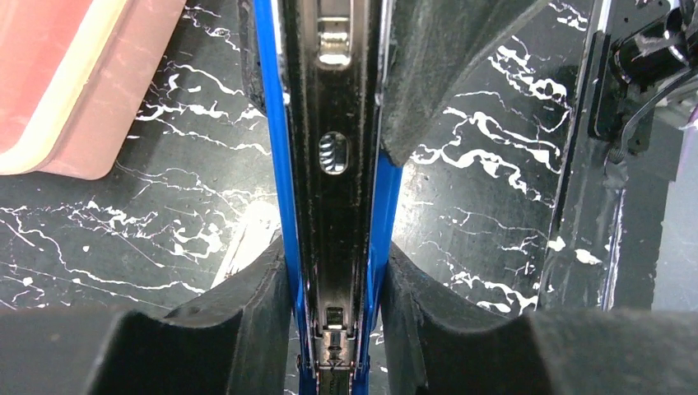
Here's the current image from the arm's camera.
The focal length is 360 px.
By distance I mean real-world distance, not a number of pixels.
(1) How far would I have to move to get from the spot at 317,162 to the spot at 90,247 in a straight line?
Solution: roughly 0.307 m
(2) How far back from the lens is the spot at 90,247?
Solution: roughly 0.296 m
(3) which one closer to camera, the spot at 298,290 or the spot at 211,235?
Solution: the spot at 298,290
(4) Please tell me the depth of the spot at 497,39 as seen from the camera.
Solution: roughly 0.073 m
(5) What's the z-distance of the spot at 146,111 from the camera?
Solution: roughly 0.318 m
